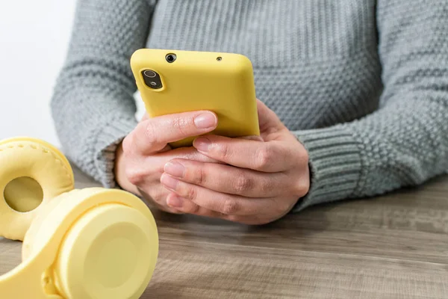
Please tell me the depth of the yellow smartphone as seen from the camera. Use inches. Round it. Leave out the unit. 18
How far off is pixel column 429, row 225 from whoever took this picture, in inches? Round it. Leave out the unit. 22
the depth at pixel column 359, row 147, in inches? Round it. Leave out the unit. 24
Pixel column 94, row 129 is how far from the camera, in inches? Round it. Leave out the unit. 25
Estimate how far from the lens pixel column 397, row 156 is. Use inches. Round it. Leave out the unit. 24
